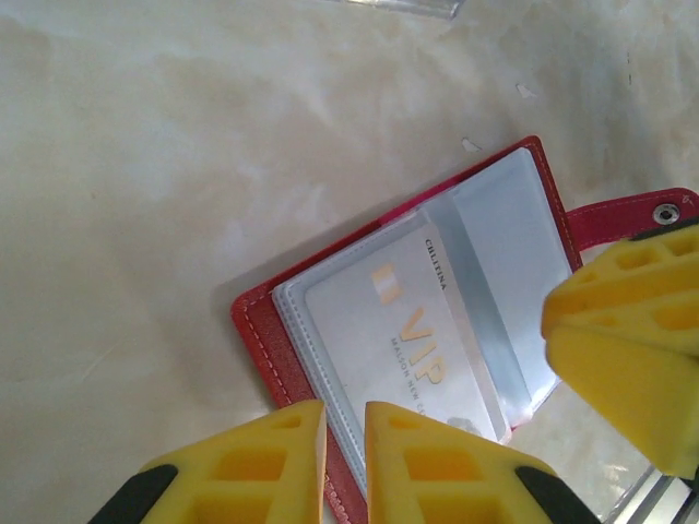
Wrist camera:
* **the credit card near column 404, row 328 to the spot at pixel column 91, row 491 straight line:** 9.1 cm.
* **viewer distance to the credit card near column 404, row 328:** 13.5 cm.
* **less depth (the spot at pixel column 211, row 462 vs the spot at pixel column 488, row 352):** The spot at pixel column 211, row 462.
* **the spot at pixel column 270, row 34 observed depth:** 13.0 cm.
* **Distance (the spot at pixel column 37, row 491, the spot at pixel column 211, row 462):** 5.5 cm.
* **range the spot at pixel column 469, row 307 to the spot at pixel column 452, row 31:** 11.4 cm.
